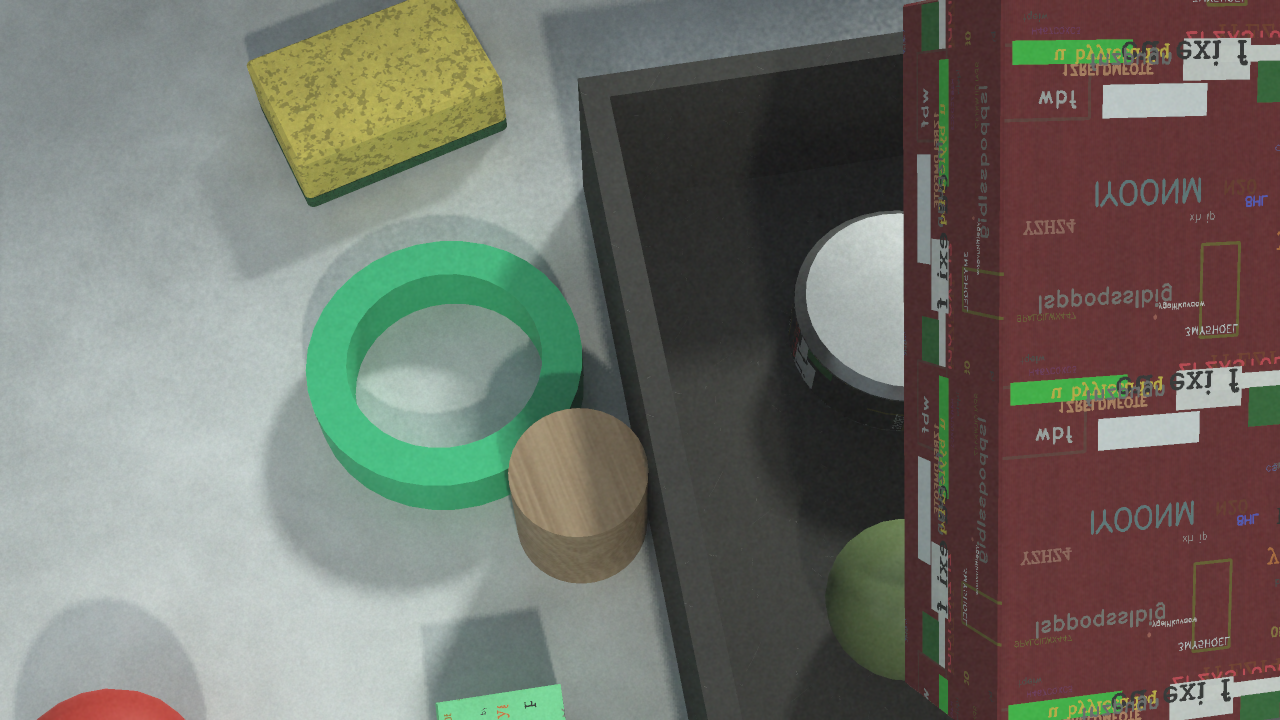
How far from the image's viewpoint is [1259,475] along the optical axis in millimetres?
432

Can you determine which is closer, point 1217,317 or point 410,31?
point 1217,317

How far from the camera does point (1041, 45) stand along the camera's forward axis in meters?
0.398

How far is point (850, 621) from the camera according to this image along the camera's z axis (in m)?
0.548

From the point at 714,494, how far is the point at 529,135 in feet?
0.613

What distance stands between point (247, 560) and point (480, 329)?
13.0cm

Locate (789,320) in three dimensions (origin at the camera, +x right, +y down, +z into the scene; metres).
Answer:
(0.060, -0.016, 0.642)

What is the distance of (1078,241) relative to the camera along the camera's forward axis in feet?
1.339

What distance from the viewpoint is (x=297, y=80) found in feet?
2.189

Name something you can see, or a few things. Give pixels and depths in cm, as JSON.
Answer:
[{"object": "sponge", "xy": [378, 96], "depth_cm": 66.3}]

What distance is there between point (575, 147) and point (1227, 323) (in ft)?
1.105

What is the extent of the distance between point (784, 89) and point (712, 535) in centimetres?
17.8

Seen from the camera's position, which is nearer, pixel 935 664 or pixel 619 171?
pixel 935 664

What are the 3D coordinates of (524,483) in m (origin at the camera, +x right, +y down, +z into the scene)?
(-0.041, 0.044, 0.567)

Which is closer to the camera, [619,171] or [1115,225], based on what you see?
[1115,225]

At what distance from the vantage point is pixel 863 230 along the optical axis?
629mm

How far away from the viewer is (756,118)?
643mm

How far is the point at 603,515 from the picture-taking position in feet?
1.842
